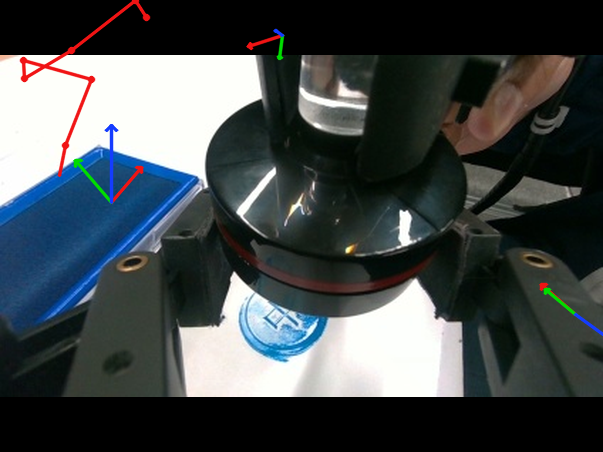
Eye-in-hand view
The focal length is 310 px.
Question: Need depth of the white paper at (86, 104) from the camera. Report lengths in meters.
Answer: Roughly 0.294 m

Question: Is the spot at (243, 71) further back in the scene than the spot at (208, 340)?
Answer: Yep

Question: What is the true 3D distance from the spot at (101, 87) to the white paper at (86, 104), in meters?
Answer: Roughly 0.040 m

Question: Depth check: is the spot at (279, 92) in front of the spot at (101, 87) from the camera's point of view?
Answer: Yep

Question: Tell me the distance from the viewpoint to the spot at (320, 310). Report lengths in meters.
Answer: Roughly 0.077 m

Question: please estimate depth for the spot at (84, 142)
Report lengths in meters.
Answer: Roughly 0.251 m

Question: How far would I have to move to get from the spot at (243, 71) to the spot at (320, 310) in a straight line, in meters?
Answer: Roughly 0.369 m

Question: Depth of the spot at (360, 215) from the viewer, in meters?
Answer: Roughly 0.070 m

